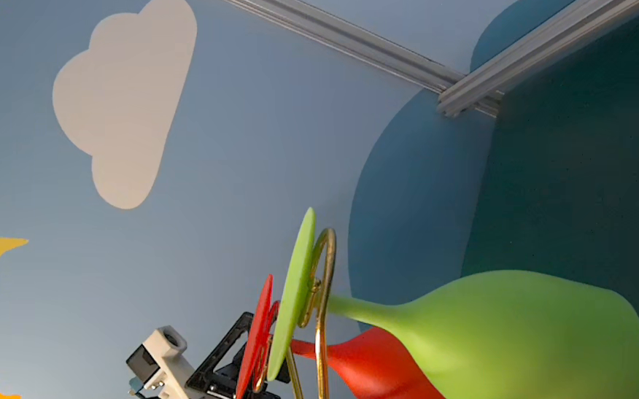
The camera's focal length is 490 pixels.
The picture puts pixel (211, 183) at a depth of 81 cm.
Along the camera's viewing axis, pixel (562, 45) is 57 cm out.
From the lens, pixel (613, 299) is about 23 cm away.
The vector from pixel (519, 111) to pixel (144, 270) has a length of 62 cm.
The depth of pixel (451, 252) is 86 cm.
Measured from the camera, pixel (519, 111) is 76 cm away.
